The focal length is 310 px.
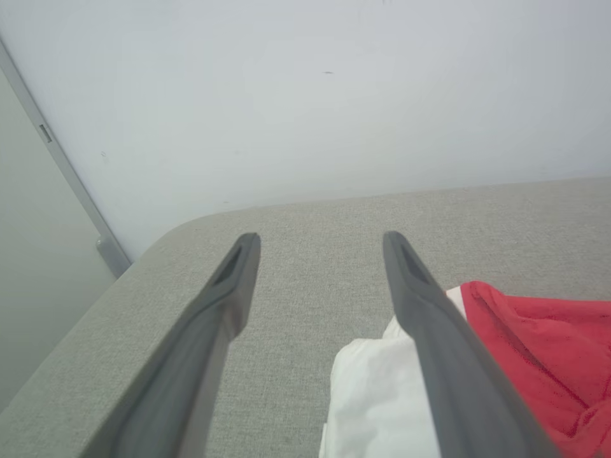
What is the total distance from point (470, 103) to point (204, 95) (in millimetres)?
477

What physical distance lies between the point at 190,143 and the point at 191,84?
0.387 ft

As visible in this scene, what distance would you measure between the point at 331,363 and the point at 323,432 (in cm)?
4.7

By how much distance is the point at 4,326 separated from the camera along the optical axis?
1.961 ft

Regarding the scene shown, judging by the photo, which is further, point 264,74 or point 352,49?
point 264,74

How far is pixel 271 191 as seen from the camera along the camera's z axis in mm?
679

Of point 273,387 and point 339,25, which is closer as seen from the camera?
point 273,387

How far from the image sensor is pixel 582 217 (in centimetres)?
30.4

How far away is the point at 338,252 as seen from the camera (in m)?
0.348

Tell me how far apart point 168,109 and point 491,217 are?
59.6cm

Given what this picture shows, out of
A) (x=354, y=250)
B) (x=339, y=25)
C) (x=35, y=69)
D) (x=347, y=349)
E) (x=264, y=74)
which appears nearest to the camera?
(x=347, y=349)

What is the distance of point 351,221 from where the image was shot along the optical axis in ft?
1.316

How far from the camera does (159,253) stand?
0.460 metres

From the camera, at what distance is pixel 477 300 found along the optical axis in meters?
0.223

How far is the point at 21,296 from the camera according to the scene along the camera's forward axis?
0.632 meters

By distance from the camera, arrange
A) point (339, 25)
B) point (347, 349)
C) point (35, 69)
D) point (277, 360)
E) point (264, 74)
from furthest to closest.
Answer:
point (35, 69), point (264, 74), point (339, 25), point (277, 360), point (347, 349)

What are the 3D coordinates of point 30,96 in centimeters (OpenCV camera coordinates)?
(-55.6, -26.8, 64.4)

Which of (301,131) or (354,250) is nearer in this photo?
(354,250)

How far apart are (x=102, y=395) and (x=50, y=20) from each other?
2.157ft

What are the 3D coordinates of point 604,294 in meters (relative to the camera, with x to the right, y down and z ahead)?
(0.236, 0.052, 0.222)

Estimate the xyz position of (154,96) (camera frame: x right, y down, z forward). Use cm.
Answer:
(-28.8, -25.4, 60.8)

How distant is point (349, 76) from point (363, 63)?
0.031 meters

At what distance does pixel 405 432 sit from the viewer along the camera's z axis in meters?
0.187
